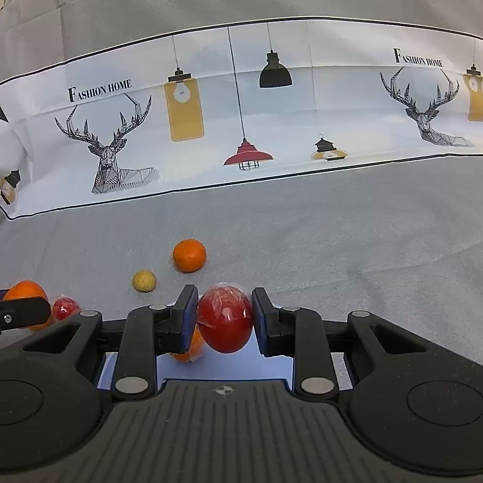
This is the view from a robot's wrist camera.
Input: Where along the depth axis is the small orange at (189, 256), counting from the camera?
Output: Approx. 14.0in.
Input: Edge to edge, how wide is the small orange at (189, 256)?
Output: Approx. 1.6in.
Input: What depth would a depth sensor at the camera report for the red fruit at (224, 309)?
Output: Approx. 4.9in.
